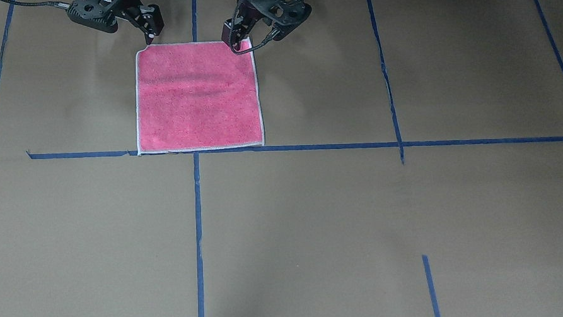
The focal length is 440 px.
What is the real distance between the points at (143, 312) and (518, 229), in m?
0.69
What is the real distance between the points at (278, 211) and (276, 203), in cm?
1.4
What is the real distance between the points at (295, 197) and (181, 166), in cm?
22.0
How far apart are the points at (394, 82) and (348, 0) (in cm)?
21.8
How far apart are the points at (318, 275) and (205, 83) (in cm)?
41.3
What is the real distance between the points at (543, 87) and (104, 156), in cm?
91.4
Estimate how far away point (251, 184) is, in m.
0.81
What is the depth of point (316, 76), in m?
0.91
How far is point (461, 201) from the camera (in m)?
0.81
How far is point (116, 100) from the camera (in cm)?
87.1
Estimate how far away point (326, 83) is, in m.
0.91
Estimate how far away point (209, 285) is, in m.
0.74
